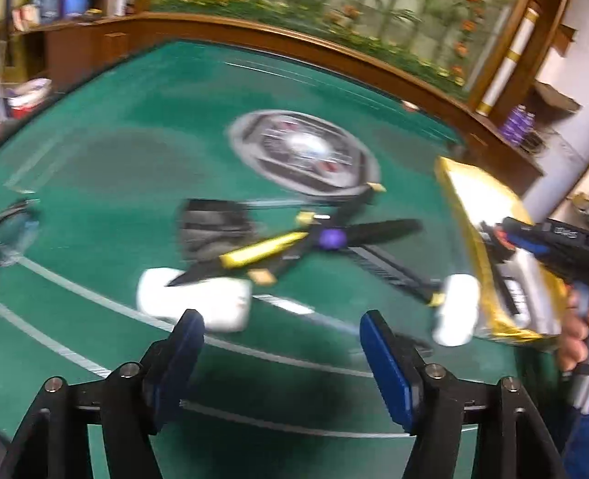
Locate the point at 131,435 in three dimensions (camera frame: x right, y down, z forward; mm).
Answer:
(-37, 46, 45)

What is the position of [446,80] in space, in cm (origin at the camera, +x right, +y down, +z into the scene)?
(79.3, -80.8, 112.9)

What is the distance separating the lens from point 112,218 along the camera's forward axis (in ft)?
0.65

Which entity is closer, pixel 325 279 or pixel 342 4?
pixel 325 279

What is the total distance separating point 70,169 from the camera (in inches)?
8.48

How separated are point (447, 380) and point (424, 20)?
1552 millimetres

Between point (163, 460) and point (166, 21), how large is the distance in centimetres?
155.2

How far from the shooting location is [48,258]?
0.16 metres

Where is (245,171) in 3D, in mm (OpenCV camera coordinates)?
(-50, -70, 281)

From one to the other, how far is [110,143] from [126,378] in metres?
0.29

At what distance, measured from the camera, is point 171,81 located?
38.5 centimetres

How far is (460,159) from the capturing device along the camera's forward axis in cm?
50.5

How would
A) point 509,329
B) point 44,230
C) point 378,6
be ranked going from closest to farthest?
point 44,230
point 509,329
point 378,6

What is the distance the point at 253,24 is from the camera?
1.00 meters

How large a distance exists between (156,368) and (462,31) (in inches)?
65.48

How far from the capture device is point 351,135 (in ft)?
1.33

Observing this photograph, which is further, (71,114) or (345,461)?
(71,114)

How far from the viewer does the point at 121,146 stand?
0.26 meters

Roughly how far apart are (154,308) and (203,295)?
0.113ft

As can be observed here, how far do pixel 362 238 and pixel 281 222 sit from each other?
72mm

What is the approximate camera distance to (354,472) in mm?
132

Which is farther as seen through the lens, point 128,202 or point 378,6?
point 378,6

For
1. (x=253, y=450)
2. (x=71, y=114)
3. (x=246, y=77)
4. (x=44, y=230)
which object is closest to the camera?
(x=253, y=450)
